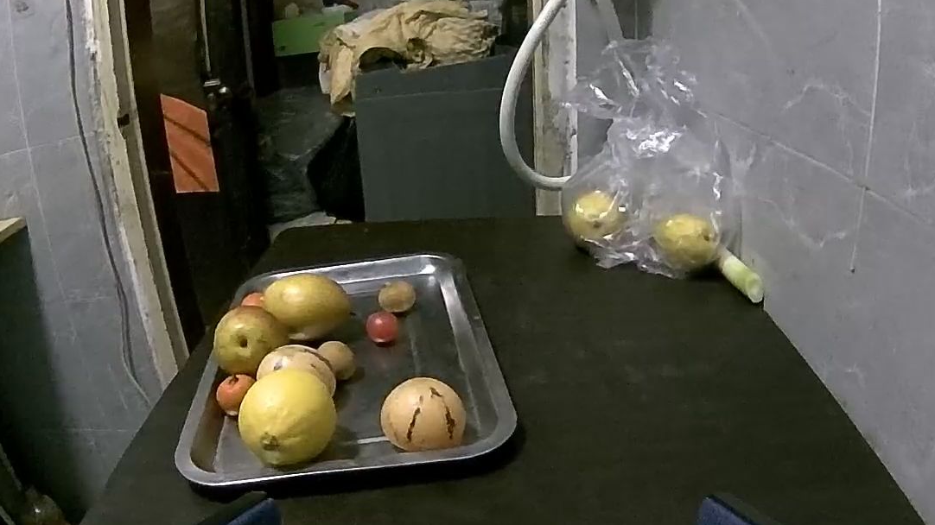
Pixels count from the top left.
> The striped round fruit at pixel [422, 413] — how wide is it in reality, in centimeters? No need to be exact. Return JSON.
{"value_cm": 5}
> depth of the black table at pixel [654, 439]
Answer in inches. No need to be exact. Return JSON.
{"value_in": 15}
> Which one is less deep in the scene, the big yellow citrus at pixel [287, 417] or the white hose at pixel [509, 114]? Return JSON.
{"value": "big yellow citrus"}
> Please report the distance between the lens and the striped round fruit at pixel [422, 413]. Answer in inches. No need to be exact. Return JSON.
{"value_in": 14}
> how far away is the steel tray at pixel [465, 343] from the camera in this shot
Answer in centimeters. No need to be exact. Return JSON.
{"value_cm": 47}
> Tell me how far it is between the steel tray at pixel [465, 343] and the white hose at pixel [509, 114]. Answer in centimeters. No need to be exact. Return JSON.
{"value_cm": 44}
